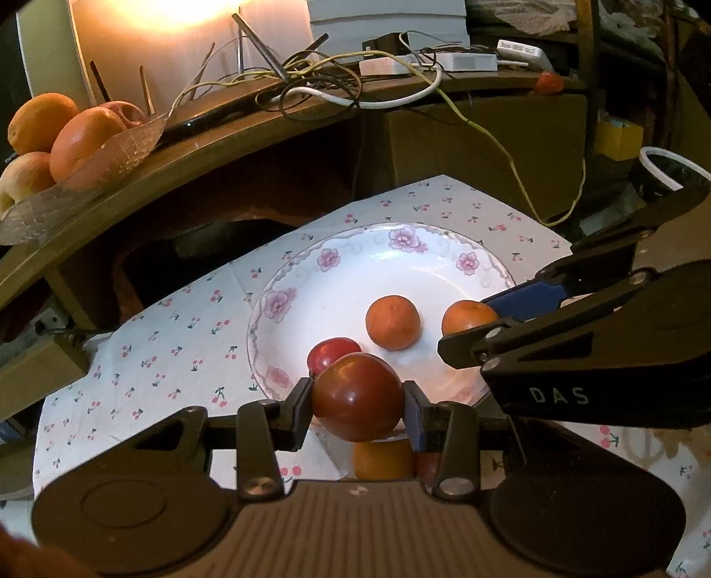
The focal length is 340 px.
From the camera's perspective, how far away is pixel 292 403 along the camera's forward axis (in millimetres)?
111

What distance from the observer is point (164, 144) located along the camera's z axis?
1.097 ft

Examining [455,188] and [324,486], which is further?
[455,188]

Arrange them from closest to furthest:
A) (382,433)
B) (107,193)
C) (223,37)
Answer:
(382,433)
(107,193)
(223,37)

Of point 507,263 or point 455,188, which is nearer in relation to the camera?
point 507,263

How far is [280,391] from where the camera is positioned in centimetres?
18.4

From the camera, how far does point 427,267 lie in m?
0.260

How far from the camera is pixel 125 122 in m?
0.256

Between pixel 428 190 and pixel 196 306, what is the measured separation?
28.1 centimetres

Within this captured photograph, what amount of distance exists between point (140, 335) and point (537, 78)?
2.050ft

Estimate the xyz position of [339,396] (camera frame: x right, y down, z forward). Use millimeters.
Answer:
(-6, 42, 126)

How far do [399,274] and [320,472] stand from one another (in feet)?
0.521

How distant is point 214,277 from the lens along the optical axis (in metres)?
0.323

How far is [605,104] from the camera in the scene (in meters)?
0.672

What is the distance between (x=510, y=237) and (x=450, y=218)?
66mm

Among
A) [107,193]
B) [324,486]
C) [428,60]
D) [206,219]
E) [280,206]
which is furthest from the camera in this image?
[428,60]

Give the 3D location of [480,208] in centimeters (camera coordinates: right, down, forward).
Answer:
(13.1, -8.6, 32.9)

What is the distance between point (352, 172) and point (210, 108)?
21.4 centimetres

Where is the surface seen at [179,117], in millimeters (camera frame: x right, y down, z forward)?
(-227, -224, 348)

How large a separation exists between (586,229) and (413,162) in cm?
62.3

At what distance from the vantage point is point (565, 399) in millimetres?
66

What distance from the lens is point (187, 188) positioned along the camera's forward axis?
1.224 feet

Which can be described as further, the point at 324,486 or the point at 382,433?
the point at 382,433
